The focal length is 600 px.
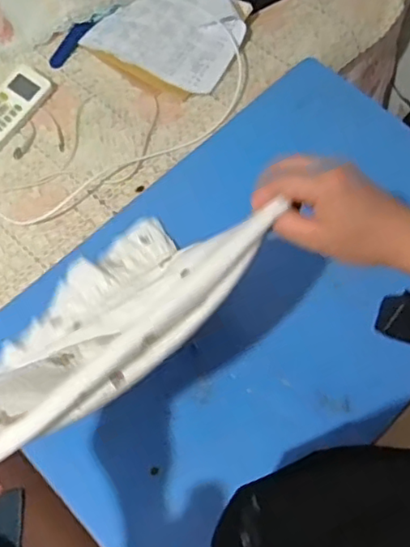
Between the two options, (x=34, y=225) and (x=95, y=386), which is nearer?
(x=95, y=386)

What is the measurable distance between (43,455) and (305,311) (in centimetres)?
31.4

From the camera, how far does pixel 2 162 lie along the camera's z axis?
805 mm

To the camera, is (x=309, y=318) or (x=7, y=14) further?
(x=7, y=14)

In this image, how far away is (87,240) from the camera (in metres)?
0.74

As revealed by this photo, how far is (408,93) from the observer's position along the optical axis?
3.817ft

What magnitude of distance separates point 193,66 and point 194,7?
97 mm

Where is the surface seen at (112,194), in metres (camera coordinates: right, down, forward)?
(-0.119, -0.102, 0.780)

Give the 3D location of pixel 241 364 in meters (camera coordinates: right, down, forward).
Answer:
(0.040, 0.100, 0.651)

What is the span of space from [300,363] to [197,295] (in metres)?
0.28

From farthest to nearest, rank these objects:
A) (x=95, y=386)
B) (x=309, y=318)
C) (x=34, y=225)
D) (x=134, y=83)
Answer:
1. (x=134, y=83)
2. (x=34, y=225)
3. (x=309, y=318)
4. (x=95, y=386)

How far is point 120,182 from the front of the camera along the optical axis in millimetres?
786

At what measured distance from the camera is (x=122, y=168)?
31.31 inches

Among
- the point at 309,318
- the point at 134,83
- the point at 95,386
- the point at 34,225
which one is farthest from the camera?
the point at 134,83

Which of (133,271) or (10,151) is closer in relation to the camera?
(133,271)

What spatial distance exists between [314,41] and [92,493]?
665 mm

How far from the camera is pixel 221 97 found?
0.82 metres

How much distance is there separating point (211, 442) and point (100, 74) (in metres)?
0.54

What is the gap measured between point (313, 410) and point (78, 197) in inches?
15.78

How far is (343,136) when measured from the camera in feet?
2.36

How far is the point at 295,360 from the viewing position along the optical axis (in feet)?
2.12

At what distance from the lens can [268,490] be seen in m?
0.41

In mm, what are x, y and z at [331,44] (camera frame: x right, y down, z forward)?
(183, -330, 860)
